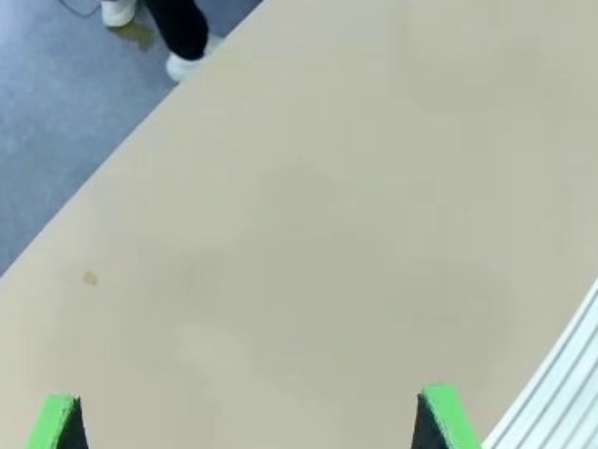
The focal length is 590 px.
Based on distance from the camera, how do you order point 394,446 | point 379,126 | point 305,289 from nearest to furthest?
1. point 394,446
2. point 305,289
3. point 379,126

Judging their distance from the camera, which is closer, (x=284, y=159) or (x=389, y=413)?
(x=389, y=413)

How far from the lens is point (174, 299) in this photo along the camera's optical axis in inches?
27.98

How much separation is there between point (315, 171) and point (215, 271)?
0.584 ft

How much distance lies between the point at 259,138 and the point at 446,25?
0.322 metres

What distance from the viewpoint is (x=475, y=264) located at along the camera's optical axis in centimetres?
70.7

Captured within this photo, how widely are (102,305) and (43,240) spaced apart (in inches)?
5.06

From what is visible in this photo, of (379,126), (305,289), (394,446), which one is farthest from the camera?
(379,126)

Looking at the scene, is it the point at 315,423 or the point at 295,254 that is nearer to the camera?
the point at 315,423

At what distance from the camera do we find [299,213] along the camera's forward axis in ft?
2.414

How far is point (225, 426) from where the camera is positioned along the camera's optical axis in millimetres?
662

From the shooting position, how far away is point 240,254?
2.372 feet

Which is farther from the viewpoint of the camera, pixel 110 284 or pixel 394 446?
pixel 110 284

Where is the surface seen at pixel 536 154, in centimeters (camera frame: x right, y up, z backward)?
(31.7, 9.3, -74.6)

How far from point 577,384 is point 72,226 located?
2.448 ft

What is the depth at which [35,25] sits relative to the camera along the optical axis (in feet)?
6.416

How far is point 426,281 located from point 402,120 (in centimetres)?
21.4

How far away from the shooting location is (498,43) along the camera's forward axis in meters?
0.800

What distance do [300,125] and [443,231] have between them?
229 millimetres

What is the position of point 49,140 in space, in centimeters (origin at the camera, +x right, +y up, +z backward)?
(-80.5, 28.0, -180.4)

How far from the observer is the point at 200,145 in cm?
77.1

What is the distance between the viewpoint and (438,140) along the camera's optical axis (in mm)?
758

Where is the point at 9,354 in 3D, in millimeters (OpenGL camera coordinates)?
(-376, -169, -697)
